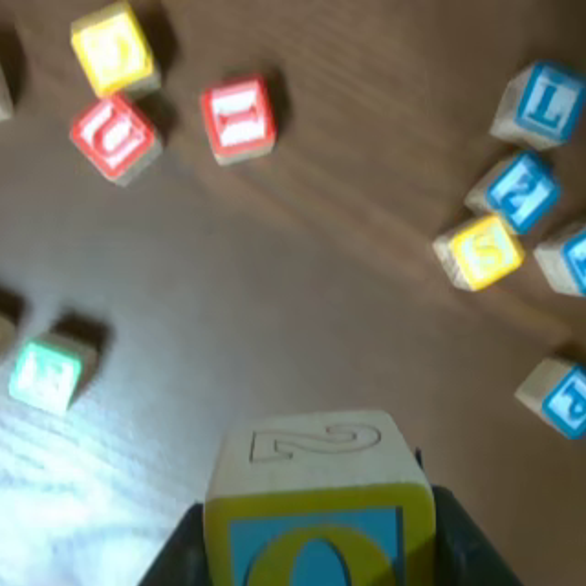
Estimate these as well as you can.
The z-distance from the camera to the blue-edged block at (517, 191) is 12 inches.
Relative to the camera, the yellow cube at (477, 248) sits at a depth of 12 inches.
